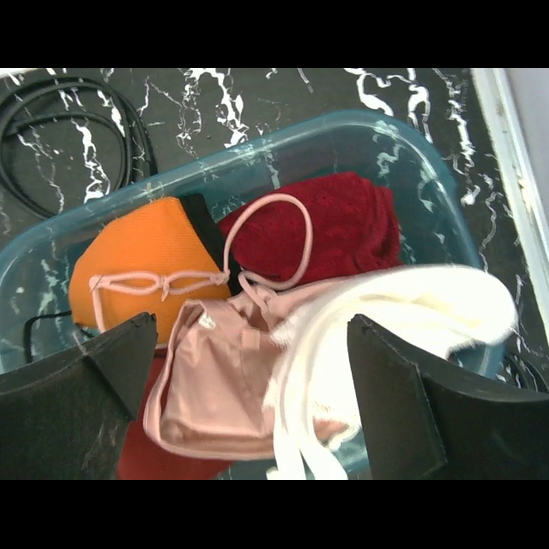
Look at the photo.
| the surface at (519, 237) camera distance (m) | 0.368 |
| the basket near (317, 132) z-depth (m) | 0.273 |
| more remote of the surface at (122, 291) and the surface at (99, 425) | surface at (122, 291) |
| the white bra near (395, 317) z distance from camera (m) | 0.220 |
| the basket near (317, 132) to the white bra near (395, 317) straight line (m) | 0.145 |
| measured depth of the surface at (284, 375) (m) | 0.219 |
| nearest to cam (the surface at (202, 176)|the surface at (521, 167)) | surface at (202, 176) |
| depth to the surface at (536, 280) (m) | 0.369 |
